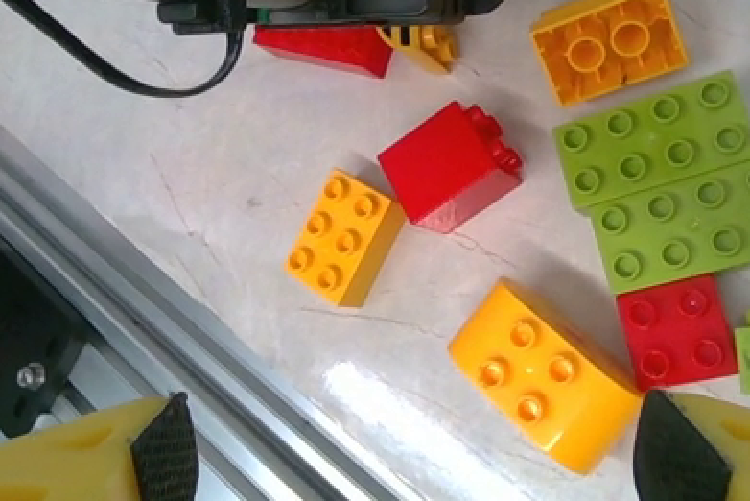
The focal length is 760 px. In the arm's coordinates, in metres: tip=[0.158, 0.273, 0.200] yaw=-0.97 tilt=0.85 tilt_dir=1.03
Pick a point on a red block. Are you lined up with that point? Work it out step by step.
Red block: at (451, 166)
Going straight down, the gripper lands at: (630, 398)
Gap right in the image ≈ -0.057 m
Gap up in the image ≈ 0.080 m
Image right, in the arm's axes = (cos(yaw), sin(yaw)) = (cos(-0.97), sin(-0.97)) = (0.565, -0.825)
Image up, in the arm's axes = (-sin(yaw), cos(yaw)) = (0.825, 0.565)
Move = gap right * image right + gap up * image up = -0.057 * (0.565, -0.825) + 0.080 * (0.825, 0.565) = (0.034, 0.092) m
Target = tip + move = (0.158, 0.273) + (0.034, 0.092) = (0.192, 0.365) m
Length of the move = sqrt(0.034^2 + 0.092^2) = 0.098 m
Lined up (within 0.02 m)? 0.098 >= 0.02, so no
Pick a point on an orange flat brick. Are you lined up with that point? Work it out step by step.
Orange flat brick: at (346, 237)
Going straight down, the gripper lands at: (630, 398)
Gap right in the image ≈ -0.109 m
Gap up in the image ≈ 0.061 m
Image right, in the arm's axes = (cos(yaw), sin(yaw)) = (cos(-0.97), sin(-0.97)) = (0.565, -0.825)
Image up, in the arm's axes = (-sin(yaw), cos(yaw)) = (0.825, 0.565)
Move = gap right * image right + gap up * image up = -0.109 * (0.565, -0.825) + 0.061 * (0.825, 0.565) = (-0.011, 0.124) m
Target = tip + move = (0.158, 0.273) + (-0.011, 0.124) = (0.147, 0.397) m
Length of the move = sqrt((-0.011)^2 + 0.124^2) = 0.124 m
Lined up (within 0.02 m)? 0.124 >= 0.02, so no
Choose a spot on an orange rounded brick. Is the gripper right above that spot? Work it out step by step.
Orange rounded brick: at (545, 375)
Going straight down, the gripper lands at: (630, 398)
Gap right in the image ≈ -0.024 m
Gap up in the image ≈ 0.007 m
Image right, in the arm's axes = (cos(yaw), sin(yaw)) = (cos(-0.97), sin(-0.97)) = (0.565, -0.825)
Image up, in the arm's axes = (-sin(yaw), cos(yaw)) = (0.825, 0.565)
Move = gap right * image right + gap up * image up = -0.024 * (0.565, -0.825) + 0.007 * (0.825, 0.565) = (-0.008, 0.024) m
Target = tip + move = (0.158, 0.273) + (-0.008, 0.024) = (0.150, 0.297) m
Length of the move = sqrt((-0.008)^2 + 0.024^2) = 0.025 m
Lined up (within 0.02 m)? 0.025 >= 0.02, so no
